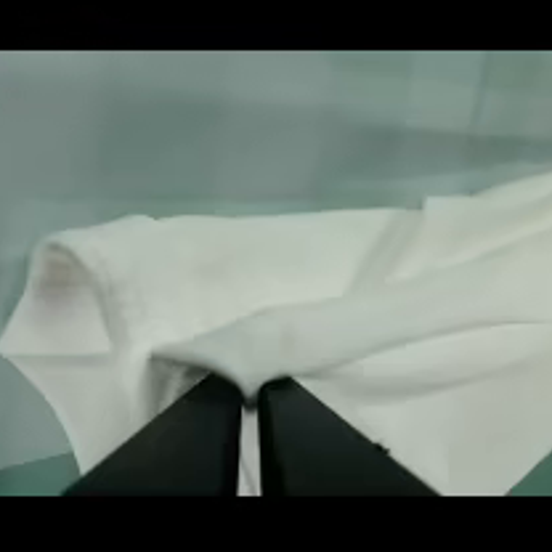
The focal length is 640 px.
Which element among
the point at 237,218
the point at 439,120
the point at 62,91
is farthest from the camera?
the point at 439,120

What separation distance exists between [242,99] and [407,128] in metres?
0.076

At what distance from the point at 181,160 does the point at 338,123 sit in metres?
0.062

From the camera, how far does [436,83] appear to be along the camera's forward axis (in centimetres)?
24.8

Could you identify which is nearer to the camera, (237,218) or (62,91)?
(62,91)

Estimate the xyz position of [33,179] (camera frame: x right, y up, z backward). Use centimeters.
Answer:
(-6.5, 2.6, -17.0)

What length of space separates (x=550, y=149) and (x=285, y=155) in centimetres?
15.6

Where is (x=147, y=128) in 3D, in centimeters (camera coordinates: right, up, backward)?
(-3.7, 4.3, -18.5)

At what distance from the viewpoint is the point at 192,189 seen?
19.9cm

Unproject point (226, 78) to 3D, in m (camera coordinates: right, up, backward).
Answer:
(-0.015, 0.060, -0.195)

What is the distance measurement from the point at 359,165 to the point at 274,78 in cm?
5.0

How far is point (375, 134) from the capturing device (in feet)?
0.777

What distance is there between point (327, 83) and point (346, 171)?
0.108 feet

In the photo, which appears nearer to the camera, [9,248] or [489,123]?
[9,248]

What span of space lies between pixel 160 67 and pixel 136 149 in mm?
24

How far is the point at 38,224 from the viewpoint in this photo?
6.87 inches

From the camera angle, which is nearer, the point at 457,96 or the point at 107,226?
the point at 107,226

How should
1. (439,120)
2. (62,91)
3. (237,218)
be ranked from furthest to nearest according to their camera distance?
1. (439,120)
2. (237,218)
3. (62,91)

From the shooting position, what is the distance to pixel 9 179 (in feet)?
0.546

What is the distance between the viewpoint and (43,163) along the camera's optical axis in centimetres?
17.0

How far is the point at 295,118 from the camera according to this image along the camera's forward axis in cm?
21.4

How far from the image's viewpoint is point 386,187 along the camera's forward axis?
0.248m

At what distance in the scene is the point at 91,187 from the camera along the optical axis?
0.180 m
